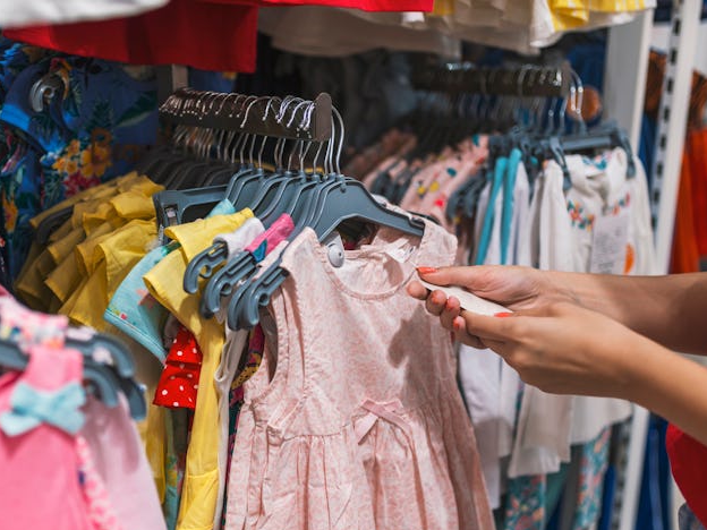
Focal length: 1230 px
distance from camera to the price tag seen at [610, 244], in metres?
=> 1.605 m
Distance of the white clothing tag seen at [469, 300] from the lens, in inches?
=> 49.4 in
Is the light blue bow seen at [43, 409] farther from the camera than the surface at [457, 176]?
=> nope
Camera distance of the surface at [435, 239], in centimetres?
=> 133.8 cm
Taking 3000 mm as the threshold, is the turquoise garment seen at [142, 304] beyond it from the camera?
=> nope
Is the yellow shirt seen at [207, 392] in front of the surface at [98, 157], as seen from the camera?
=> yep
